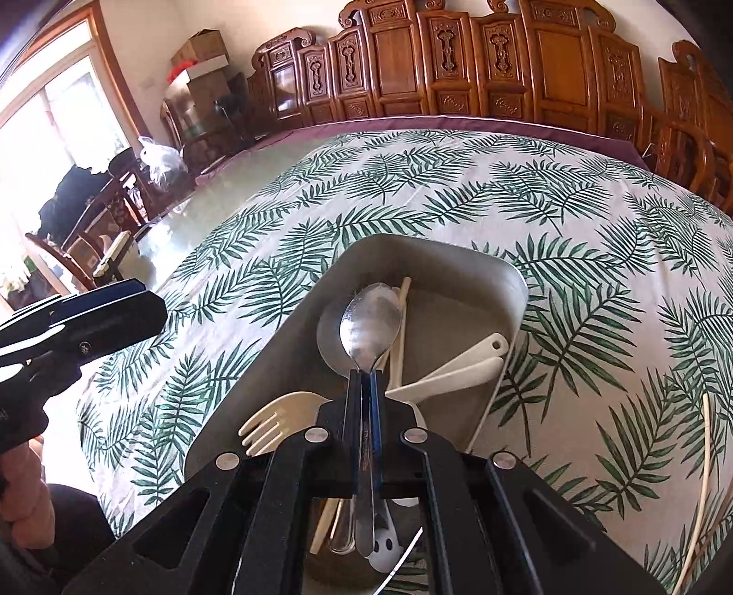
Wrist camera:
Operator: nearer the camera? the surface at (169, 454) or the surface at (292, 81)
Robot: The surface at (169, 454)
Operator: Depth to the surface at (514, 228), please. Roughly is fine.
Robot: 252mm
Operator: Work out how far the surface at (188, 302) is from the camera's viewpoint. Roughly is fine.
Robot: 304mm
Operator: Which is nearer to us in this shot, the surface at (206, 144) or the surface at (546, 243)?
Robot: The surface at (546, 243)
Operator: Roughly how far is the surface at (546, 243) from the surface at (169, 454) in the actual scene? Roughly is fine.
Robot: 392mm
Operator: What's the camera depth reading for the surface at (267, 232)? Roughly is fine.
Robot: 355mm
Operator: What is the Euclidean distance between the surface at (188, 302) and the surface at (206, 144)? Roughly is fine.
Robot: 1575mm
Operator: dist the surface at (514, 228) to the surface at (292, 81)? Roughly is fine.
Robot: 1623mm
